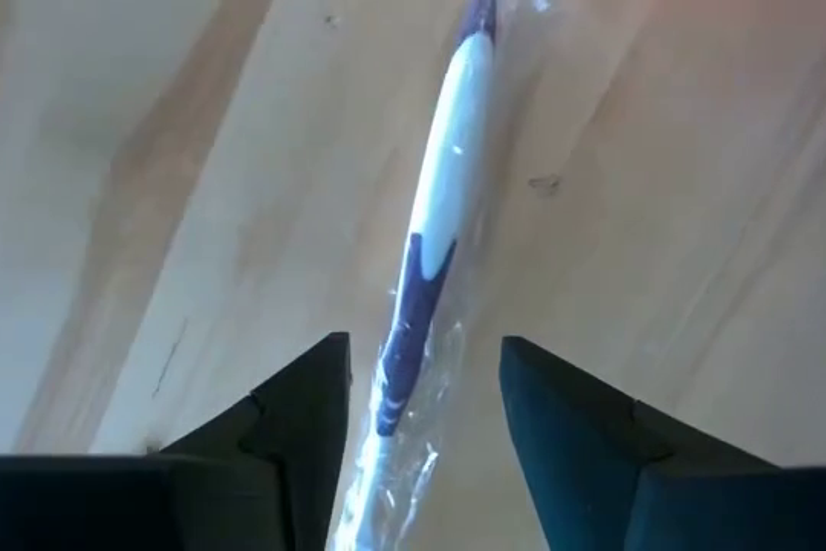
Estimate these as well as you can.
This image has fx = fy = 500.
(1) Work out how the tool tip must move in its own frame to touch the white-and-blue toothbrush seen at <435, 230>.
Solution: 0.4 centimetres right, 2.2 centimetres up, 3.4 centimetres forward
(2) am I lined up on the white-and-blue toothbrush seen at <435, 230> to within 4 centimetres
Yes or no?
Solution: yes
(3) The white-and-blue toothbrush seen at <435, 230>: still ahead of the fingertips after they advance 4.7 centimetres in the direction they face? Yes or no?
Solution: no
